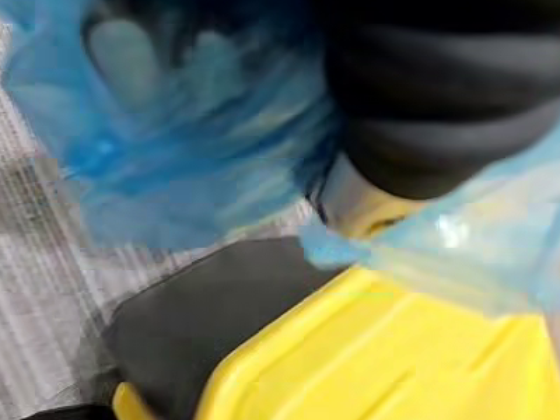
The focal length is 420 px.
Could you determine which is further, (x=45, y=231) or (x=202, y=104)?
(x=45, y=231)

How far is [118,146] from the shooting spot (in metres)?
0.100

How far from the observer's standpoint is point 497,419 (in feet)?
1.035

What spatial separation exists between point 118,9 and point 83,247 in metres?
0.543

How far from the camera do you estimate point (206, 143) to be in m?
0.093

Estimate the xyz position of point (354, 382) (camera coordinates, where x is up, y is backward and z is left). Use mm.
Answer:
(-96, -240, -42)

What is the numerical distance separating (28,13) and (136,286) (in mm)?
554

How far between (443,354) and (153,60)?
0.892ft

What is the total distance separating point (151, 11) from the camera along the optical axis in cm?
7.9

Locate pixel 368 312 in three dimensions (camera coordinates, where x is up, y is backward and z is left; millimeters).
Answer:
(-61, -257, -54)

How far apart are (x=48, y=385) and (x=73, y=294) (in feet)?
0.376

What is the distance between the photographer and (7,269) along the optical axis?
517 millimetres

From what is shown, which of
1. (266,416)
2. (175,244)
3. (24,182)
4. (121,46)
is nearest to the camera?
(121,46)

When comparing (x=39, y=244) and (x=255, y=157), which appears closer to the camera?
(x=255, y=157)

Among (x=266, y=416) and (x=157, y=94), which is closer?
(x=157, y=94)

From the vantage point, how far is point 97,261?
1.876 feet

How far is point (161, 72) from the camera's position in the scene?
0.086m

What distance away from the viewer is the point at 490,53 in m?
0.049

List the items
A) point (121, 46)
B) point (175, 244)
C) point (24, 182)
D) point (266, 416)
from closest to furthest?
point (121, 46)
point (175, 244)
point (266, 416)
point (24, 182)

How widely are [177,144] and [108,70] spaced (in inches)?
0.83

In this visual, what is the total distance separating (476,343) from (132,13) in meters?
0.314

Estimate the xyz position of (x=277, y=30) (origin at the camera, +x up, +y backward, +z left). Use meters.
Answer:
(0.033, -0.076, 0.000)

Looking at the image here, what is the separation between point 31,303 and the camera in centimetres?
53.0
